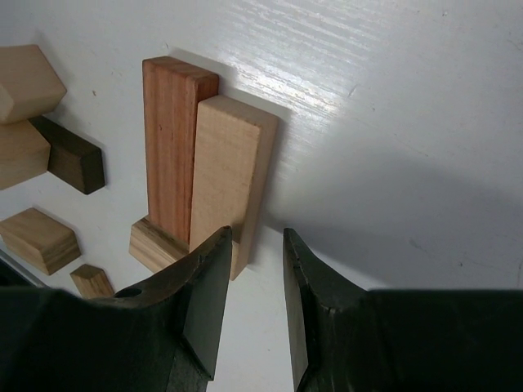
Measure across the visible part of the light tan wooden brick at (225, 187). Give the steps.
Physical size ~ 3.2 cm
Edge pixels: (193, 180), (262, 195)
Size in the image = sqrt((262 - 193)**2 + (195 - 180)**2) = 71 px
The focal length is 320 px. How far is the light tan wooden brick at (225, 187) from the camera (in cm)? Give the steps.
Distance = focal length * physical size / size in the image = 320 * 3.2 / 71 = 14.4 cm
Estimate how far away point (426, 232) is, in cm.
12.1
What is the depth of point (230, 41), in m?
0.12
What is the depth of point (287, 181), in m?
0.14
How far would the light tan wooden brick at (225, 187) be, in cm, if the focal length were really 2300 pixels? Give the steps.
Distance = focal length * physical size / size in the image = 2300 * 3.2 / 71 = 103.7 cm
